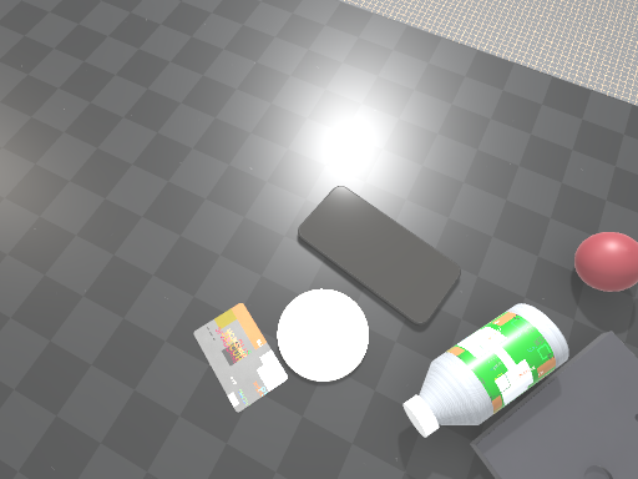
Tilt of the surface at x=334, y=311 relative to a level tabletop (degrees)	0
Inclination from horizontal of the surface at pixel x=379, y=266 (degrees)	0
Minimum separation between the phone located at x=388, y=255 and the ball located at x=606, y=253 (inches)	4.2
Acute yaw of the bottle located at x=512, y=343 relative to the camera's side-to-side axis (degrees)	31
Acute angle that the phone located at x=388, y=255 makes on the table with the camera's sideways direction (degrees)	39
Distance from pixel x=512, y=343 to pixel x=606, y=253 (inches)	5.1
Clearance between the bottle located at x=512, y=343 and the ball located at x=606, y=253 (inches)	3.0
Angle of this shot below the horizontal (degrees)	67
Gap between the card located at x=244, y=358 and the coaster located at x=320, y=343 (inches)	0.2
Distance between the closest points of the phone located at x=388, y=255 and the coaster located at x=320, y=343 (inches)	0.7
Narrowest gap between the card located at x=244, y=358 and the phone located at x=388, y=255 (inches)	3.4
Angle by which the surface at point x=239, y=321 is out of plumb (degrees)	90
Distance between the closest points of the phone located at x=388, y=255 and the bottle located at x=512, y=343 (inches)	1.4
